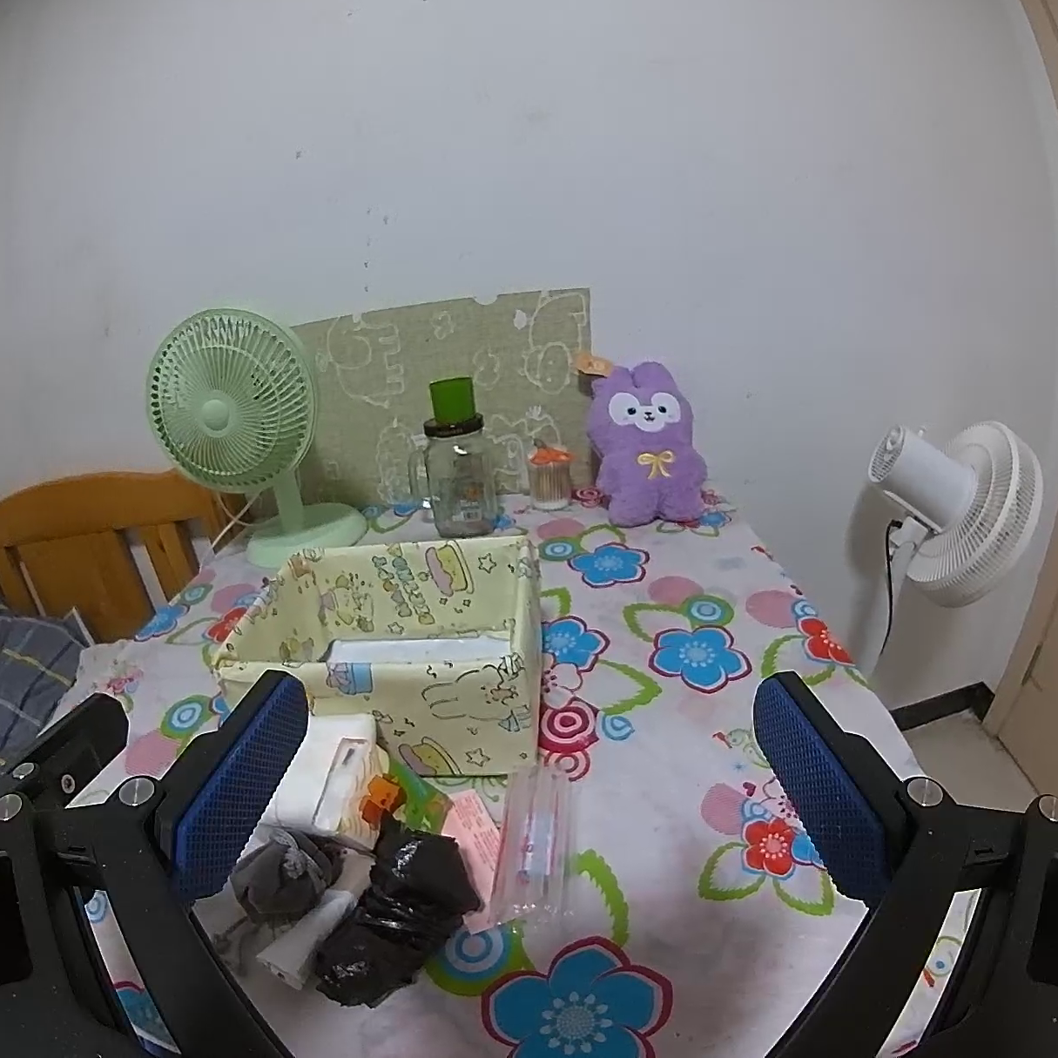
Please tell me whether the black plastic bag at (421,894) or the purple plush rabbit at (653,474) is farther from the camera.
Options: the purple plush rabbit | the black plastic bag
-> the purple plush rabbit
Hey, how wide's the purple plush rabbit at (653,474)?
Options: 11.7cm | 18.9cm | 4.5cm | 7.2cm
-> 11.7cm
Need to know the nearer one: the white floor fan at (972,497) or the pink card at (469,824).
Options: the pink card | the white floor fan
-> the pink card
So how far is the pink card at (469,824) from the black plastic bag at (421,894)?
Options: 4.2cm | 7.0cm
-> 7.0cm
